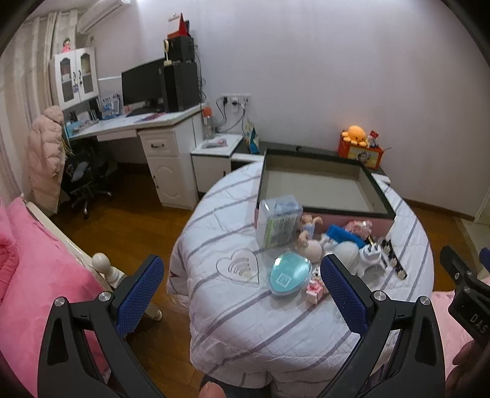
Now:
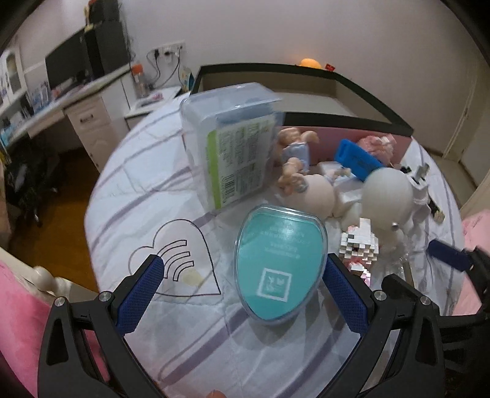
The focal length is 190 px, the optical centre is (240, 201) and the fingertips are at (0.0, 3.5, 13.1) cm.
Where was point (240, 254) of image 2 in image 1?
[273, 269]
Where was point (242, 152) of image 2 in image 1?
[281, 226]
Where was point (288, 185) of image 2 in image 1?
[299, 243]
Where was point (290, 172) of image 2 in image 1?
[301, 238]
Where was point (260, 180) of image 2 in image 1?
[287, 238]
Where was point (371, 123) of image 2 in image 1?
[358, 213]
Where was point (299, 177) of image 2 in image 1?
[304, 241]
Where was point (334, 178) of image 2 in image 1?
[324, 243]
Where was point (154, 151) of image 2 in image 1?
[233, 208]
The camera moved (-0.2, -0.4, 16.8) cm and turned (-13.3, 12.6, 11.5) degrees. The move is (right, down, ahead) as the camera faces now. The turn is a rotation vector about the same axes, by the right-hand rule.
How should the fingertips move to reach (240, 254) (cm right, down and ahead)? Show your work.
Same point in image 1: (273, 269)
Lens distortion: too large to triangulate
Estimated depth ≈ 10.1 cm
Right of the camera = (x - centre x) × depth / focal length = (240 - 240) × 10.1 / 190 = 0.0 cm
Down from the camera = (y - centre y) × depth / focal length = (254 - 201) × 10.1 / 190 = 2.8 cm
From the fingertips = (right, down, depth) - fingertips = (0.0, 2.8, 10.1) - (0.0, 3.5, 13.1) = (0.0, -0.7, -3.0) cm
Would closing now pinch that exact spot? maybe
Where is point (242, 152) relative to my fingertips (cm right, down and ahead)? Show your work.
Same point in image 1: (281, 226)
Lens distortion: too large to triangulate
Estimated depth ≈ 11.6 cm
Right of the camera = (x - centre x) × depth / focal length = (242 - 240) × 11.6 / 190 = 0.1 cm
Down from the camera = (y - centre y) × depth / focal length = (152 - 201) × 11.6 / 190 = -3.0 cm
From the fingertips = (right, down, depth) - fingertips = (0.1, -3.0, 11.6) - (0.0, 3.5, 13.1) = (0.1, -6.5, -1.5) cm
Would closing now pinch that exact spot? no
